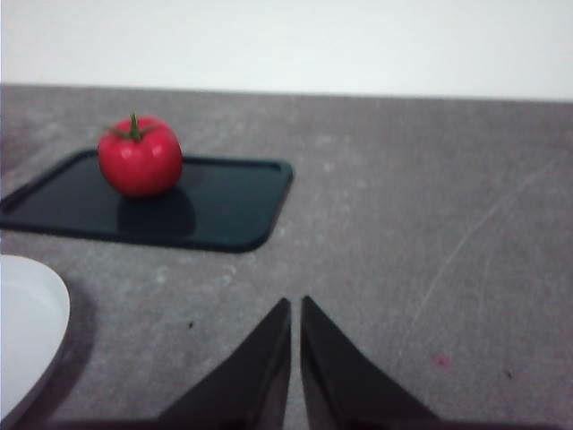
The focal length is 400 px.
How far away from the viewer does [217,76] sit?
0.71m

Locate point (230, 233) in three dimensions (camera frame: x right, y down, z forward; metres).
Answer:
(-0.055, 0.017, 0.350)

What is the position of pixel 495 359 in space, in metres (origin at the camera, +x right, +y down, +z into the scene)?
(0.121, 0.088, 0.243)

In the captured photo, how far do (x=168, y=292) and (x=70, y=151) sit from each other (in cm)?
31.5

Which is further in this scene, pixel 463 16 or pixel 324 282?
pixel 463 16

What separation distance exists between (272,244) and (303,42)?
17.30 inches

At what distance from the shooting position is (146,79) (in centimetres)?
73.5

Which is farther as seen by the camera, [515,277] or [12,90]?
[12,90]

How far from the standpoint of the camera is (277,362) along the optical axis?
0.301ft

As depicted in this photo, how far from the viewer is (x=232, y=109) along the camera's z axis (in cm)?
63.3

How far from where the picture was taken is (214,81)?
71.7 cm

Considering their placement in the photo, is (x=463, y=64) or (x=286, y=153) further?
(x=463, y=64)

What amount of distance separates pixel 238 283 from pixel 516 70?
57.5cm

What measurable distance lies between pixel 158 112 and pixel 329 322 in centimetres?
59.6

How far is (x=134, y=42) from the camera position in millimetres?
704

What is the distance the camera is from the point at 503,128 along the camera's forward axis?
549mm

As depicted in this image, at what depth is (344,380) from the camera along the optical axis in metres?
0.08
